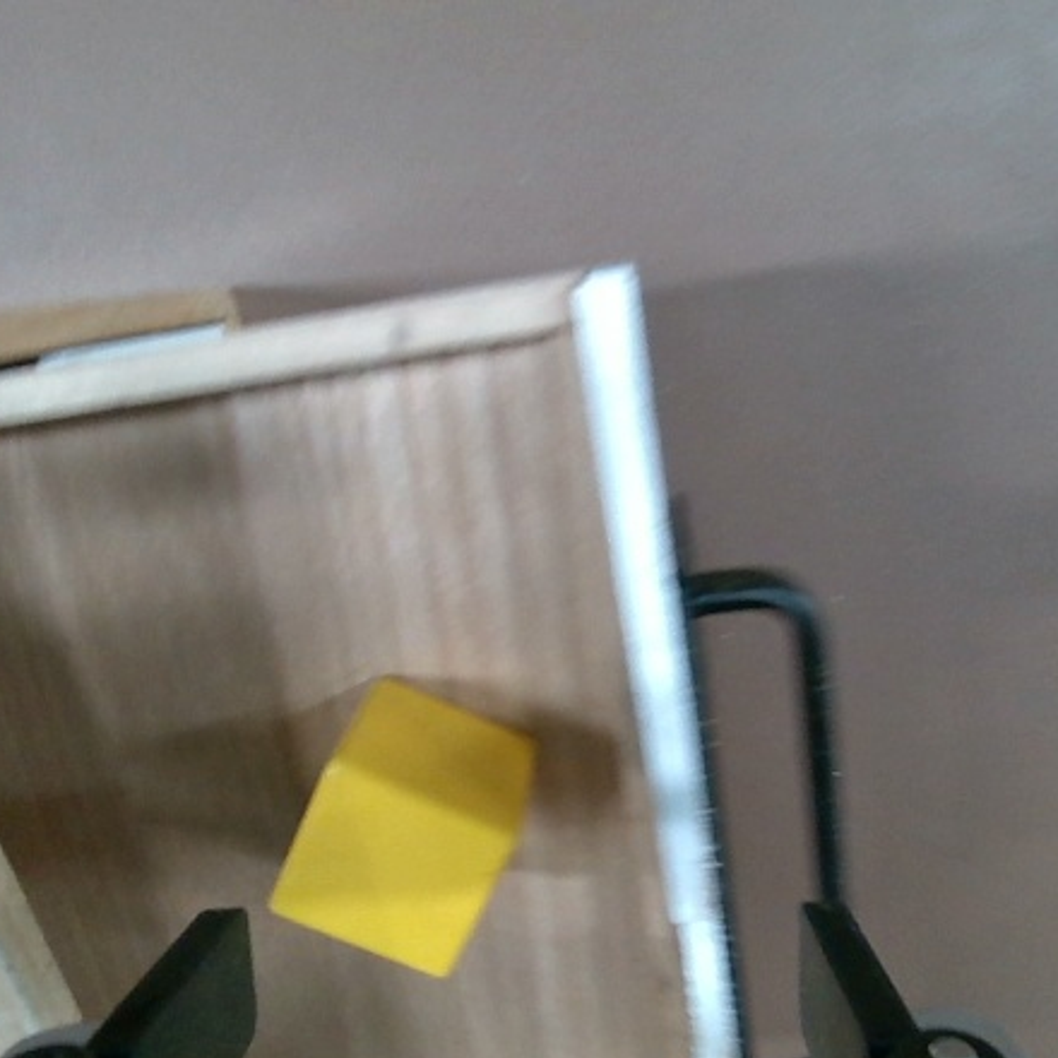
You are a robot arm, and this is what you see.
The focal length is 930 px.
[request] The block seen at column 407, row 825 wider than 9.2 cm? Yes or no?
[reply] no
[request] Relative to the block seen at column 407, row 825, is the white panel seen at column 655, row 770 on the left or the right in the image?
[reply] right
